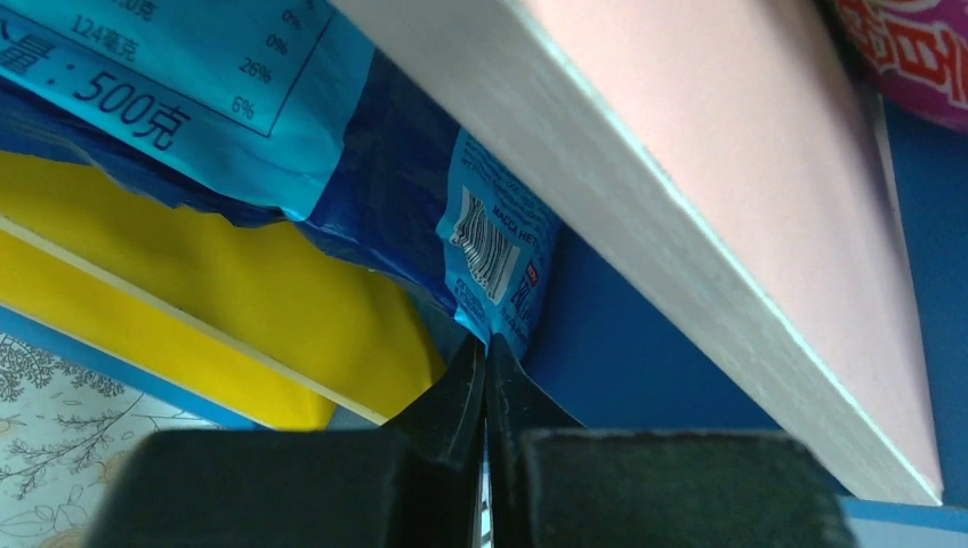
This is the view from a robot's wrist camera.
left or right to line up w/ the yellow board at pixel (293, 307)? Left.
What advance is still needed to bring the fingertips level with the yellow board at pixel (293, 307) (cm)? 0.6 cm.
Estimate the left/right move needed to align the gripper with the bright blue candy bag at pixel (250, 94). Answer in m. 0.046 m to the left.
